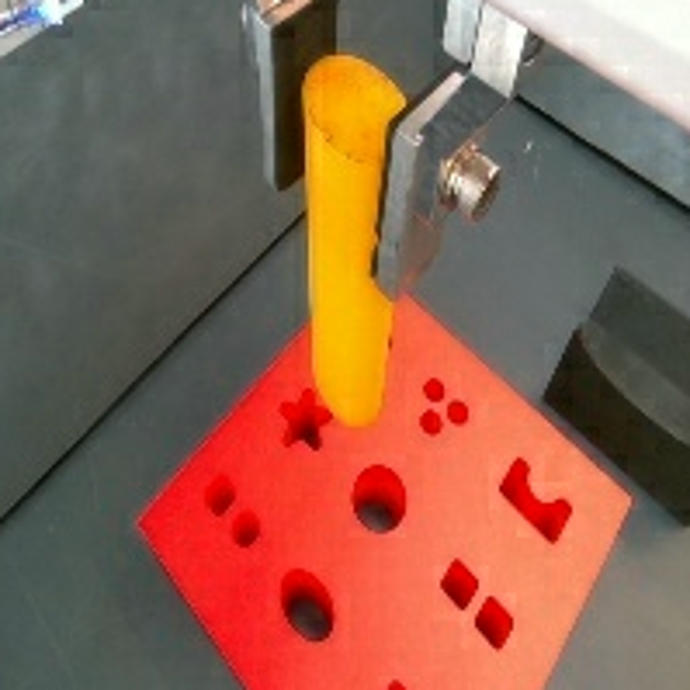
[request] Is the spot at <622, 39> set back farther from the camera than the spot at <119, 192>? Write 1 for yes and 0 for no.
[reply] 0
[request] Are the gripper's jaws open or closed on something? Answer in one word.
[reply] Closed
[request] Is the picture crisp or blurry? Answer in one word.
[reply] Blurry
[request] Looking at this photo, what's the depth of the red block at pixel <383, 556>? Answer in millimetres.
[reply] 343 mm.
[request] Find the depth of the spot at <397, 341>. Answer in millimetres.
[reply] 411 mm.
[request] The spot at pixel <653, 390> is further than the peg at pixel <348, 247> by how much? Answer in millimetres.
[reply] 295 mm.
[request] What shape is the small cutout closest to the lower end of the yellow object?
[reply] It is shaped like a star.
